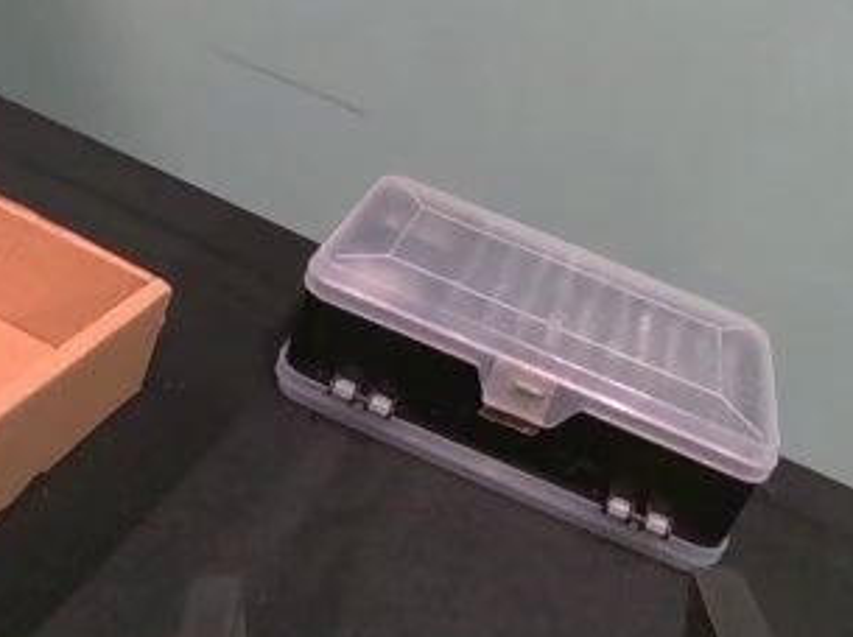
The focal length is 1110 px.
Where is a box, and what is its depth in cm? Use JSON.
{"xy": [482, 345], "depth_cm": 33.8}
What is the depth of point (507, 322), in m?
0.354
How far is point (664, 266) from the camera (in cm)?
70.3
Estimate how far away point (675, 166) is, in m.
0.676
